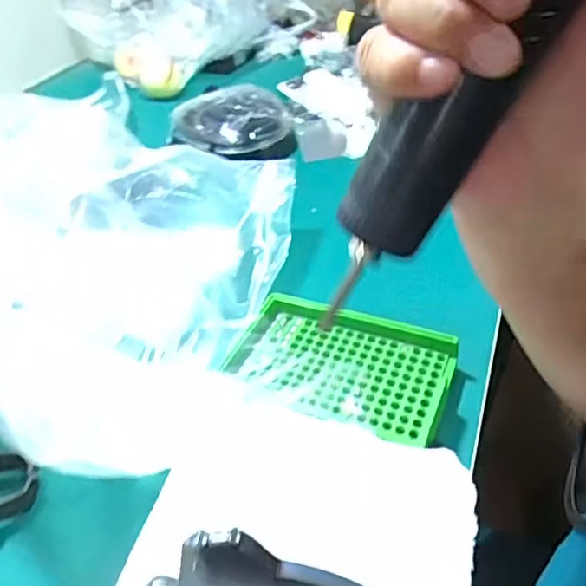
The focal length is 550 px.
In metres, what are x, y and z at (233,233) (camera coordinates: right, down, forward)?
(-0.051, -0.051, 0.473)

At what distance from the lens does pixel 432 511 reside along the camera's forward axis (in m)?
0.284

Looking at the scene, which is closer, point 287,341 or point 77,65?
point 287,341

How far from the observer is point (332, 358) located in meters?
0.366

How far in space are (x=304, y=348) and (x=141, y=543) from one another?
0.161 meters

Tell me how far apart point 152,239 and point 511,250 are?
1.005ft

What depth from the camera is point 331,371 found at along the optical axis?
35.9 centimetres

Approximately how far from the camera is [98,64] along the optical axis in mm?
937

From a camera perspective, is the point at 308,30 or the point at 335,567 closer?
the point at 335,567

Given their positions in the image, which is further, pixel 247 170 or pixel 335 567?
pixel 247 170

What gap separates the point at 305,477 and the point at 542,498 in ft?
1.049

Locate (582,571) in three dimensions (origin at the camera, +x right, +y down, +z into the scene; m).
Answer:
(0.123, 0.119, 0.235)

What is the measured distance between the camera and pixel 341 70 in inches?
30.95

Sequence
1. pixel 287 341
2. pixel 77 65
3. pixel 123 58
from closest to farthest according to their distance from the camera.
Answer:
pixel 287 341 < pixel 123 58 < pixel 77 65

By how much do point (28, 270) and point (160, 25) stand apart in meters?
0.671

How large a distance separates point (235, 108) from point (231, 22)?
305 mm

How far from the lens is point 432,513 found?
28.4 cm

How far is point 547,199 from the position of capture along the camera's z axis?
0.659ft

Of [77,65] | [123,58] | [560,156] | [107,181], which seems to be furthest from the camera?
[77,65]

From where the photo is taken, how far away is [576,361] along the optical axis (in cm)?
26.1

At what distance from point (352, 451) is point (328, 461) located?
0.56 inches

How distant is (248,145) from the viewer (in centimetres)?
61.4

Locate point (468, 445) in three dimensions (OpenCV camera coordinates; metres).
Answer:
(0.107, 0.093, 0.336)
